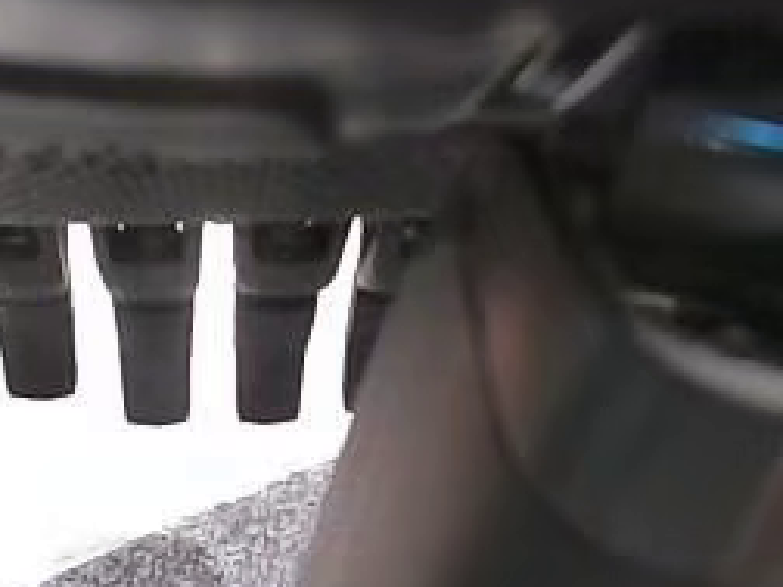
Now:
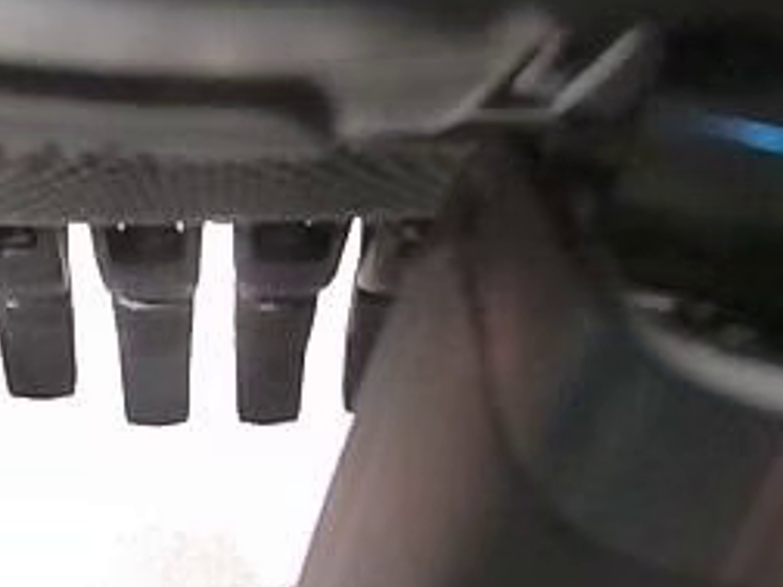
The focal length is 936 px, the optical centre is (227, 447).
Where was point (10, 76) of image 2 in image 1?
on the gripper
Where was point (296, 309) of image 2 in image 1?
on the gripper
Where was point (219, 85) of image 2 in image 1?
on the gripper
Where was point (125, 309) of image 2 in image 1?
on the gripper
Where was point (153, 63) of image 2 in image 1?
on the gripper
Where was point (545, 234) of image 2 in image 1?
on the gripper
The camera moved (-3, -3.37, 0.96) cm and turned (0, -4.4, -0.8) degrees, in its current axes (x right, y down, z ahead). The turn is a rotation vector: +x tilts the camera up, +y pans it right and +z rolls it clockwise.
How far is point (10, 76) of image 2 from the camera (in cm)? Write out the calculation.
Same point in image 1: it moves with the camera, so can't triangulate
Depth: about 5.6 cm
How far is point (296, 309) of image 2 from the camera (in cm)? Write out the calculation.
Same point in image 1: it moves with the camera, so can't triangulate
Depth: about 16.2 cm
